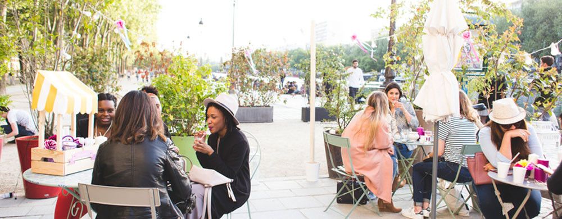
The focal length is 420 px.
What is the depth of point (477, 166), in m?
3.64
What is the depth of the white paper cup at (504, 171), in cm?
324.8
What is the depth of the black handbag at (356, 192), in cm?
495.3
